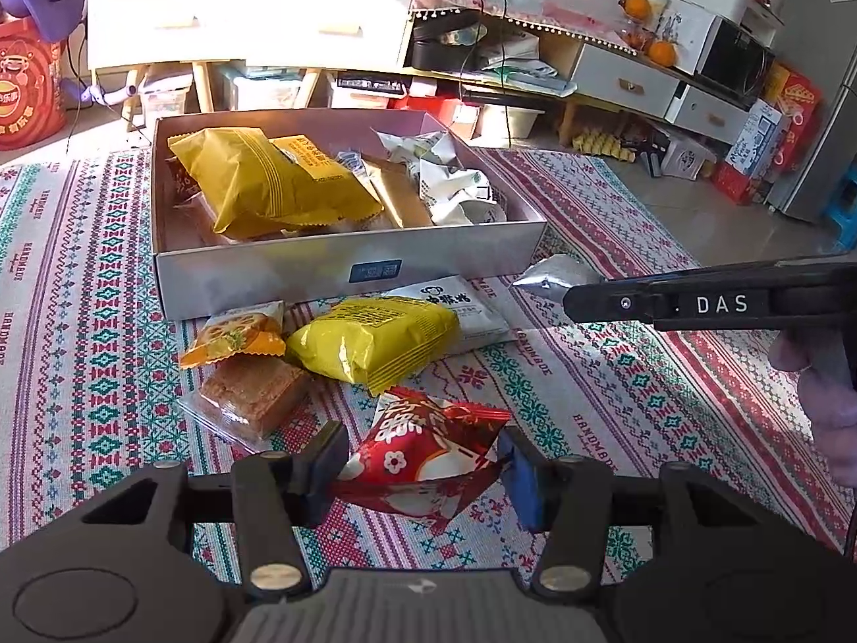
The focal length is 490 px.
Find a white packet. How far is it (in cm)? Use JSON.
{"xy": [482, 326], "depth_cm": 27.5}
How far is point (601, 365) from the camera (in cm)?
29.9
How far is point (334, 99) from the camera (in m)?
1.175
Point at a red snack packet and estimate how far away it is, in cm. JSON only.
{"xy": [423, 463], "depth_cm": 12.5}
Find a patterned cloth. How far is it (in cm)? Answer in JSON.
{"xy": [47, 383], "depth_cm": 19.6}
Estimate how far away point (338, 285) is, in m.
0.280
